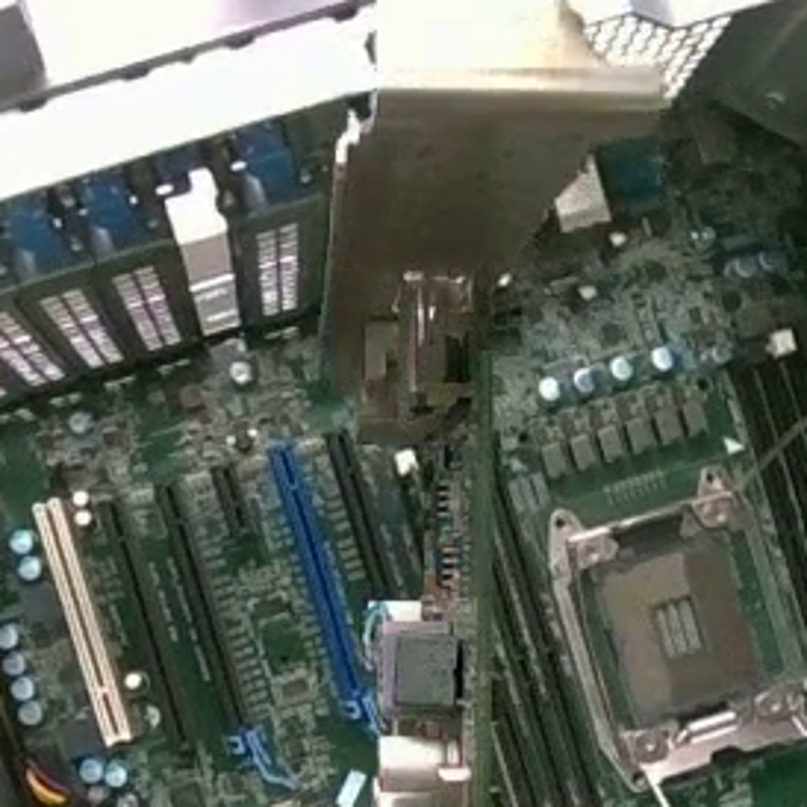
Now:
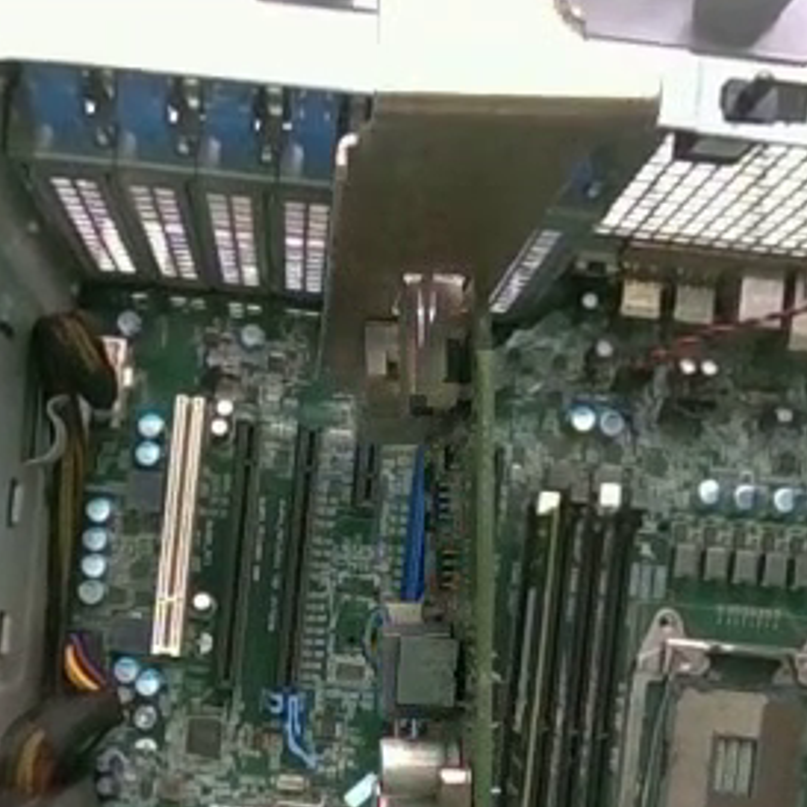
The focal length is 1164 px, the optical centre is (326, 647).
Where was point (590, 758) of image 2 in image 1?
[544, 674]
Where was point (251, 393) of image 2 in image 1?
[101, 474]
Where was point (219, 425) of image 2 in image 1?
[82, 516]
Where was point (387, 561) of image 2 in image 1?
[286, 573]
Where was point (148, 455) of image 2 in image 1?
[31, 569]
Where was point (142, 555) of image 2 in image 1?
[65, 660]
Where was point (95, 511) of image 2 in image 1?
[4, 639]
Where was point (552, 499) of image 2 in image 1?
[408, 457]
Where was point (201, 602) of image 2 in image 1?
[133, 681]
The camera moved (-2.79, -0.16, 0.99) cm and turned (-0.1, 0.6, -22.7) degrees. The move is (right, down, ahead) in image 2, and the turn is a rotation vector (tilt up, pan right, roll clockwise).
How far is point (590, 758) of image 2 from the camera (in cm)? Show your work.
In image 1: (544, 674)
Lens distortion: small
Corrected for the turn = (544, 674) rotated by (0.1, -0.6, 22.7) degrees = (505, 751)
Parallax in x = 505 - 590 = -85 px
Pixels from centre = 505 - 326 = 179 px
Depth = (focal length × move right - pixels from centre × move ahead) / parallax = (1164 × (-2.79) - 179 × 0.99) / (-85) = (-3247.56 - 177.21) / (-85) = -3424.77 / (-85) = 40.3 cm
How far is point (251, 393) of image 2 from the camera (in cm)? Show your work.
In image 1: (101, 474)
Lens distortion: small
Corrected for the turn = (101, 474) rotated by (0.1, -0.6, 22.7) degrees = (173, 396)
Parallax in x = 173 - 251 = -78 px
Pixels from centre = 173 - 326 = -153 px
Depth = (focal length × move right - pixels from centre × move ahead) / parallax = (1164 × (-2.79) - (-153) × 0.99) / (-78) = (-3247.56 - (-151.47)) / (-78) = -3096.09 / (-78) = 39.7 cm
